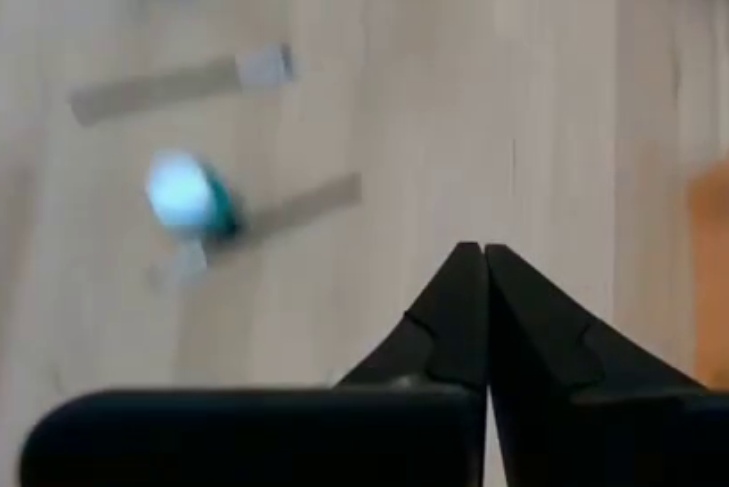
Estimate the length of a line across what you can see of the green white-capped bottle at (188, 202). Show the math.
Physical size ≈ 3.3 cm
Opposite edges: (164, 227), (216, 175)
Apparent size = √((216 - 164)² + (227 - 175)²) = 74 px
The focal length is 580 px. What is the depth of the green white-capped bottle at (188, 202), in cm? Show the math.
Depth = focal length · physical size / apparent size = 580 · 3.3 / 74 = 25.9 cm
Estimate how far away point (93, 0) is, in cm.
37.7
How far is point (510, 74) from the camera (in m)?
0.41
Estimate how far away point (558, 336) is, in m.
0.07
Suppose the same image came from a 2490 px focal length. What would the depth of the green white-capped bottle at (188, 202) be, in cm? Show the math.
Depth = focal length · physical size / apparent size = 2490 · 3.3 / 74 = 111.0 cm
